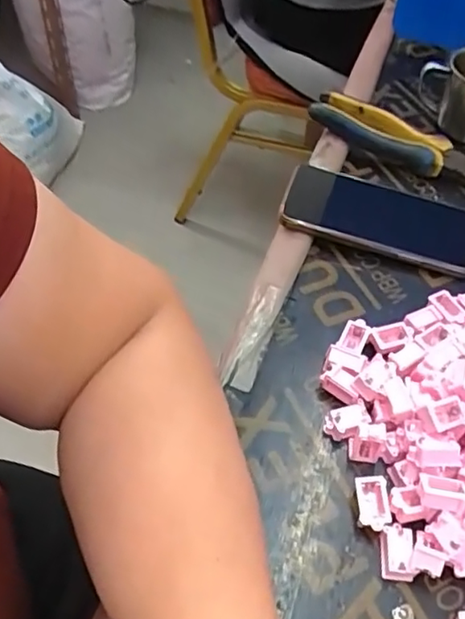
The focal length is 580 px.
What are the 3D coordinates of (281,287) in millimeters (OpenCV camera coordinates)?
(38, -17, 446)

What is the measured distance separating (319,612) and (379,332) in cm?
18.7

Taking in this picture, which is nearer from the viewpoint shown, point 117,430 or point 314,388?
point 117,430

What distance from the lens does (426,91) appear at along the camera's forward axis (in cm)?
60.3

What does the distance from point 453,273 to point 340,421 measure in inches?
6.75

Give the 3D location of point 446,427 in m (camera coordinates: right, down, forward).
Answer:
(0.127, 0.070, 0.338)

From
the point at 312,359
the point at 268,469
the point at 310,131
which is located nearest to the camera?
the point at 268,469

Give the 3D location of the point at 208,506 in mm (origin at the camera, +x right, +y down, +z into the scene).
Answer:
(-11, 95, 278)

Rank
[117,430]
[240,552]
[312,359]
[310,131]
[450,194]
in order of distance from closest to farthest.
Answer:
[240,552] < [117,430] < [312,359] < [450,194] < [310,131]

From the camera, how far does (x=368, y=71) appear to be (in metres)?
0.726

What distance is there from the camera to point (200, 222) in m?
1.465

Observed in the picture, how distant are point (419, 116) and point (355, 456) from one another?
0.384 meters

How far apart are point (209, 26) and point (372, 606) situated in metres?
1.070

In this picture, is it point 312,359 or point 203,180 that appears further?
point 203,180

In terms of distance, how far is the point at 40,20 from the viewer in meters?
1.499

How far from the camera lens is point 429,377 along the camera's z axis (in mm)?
374

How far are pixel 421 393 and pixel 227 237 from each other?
1109mm

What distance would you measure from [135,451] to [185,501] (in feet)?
0.120

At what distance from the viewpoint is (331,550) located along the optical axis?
0.331 metres

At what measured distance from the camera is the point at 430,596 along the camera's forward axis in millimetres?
317

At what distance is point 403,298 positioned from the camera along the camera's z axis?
44.8 cm

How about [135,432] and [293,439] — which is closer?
[135,432]

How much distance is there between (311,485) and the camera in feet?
1.166
